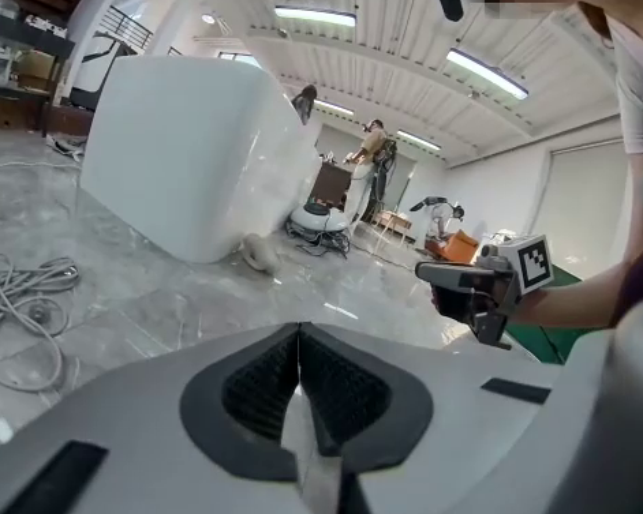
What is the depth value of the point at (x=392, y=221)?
368.6 centimeters
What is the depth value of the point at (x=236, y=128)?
42.5 centimeters
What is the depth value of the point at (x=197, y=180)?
45.2 centimeters
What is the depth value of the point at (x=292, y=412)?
31.6 centimeters
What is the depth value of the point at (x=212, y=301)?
45.0 centimeters
